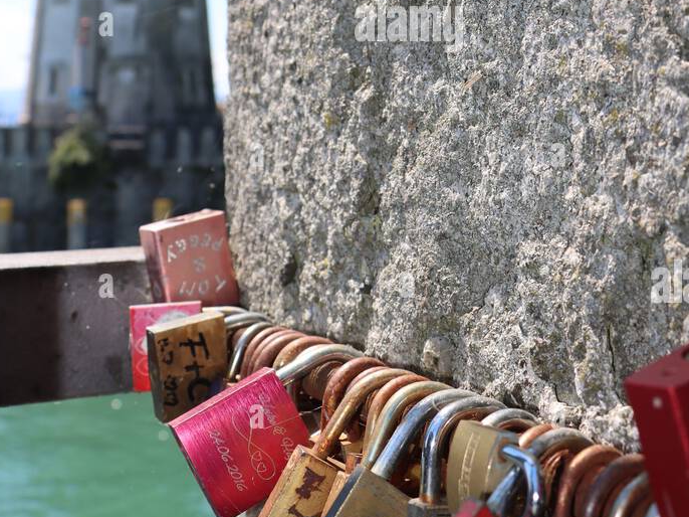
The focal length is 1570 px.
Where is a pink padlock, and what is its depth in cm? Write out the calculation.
Position in the image: (248, 434)
Edge pixels: (203, 492), (323, 344)
Span in pixels = sqrt((323 - 203)^2 + (492 - 344)^2) = 191 px
Actual span ≈ 5.6 cm
Distance = focal length * actual span / span in pixels = 1570 * 5.6 / 191 = 46.0 cm
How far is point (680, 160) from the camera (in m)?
0.396
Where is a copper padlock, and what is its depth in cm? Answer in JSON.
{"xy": [374, 514], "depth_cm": 40.3}
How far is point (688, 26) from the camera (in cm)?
39.4
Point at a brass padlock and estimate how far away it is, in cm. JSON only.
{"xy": [372, 449], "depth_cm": 42.7}
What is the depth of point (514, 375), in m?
0.448
